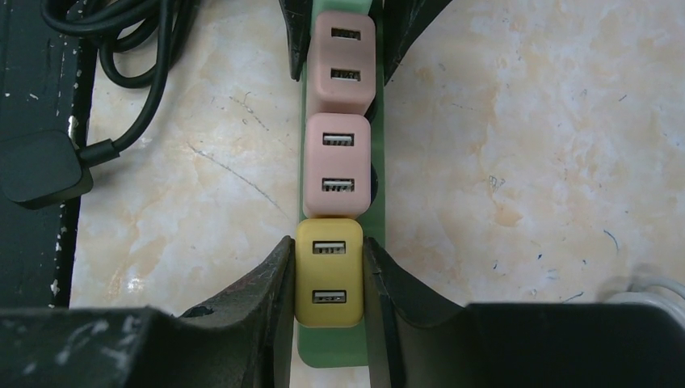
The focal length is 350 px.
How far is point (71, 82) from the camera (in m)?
0.209
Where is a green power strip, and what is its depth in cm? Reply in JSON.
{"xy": [331, 347], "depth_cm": 17.2}
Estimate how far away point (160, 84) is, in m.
0.200
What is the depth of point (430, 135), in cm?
23.7
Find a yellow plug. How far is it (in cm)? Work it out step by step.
Position in the image: (329, 238)
Edge pixels: (329, 219), (329, 326)
Apparent size = 326 - 219 = 107 px
Real size ~ 3.9 cm
Depth = focal length * real size / apparent size = 350 * 3.9 / 107 = 12.8 cm
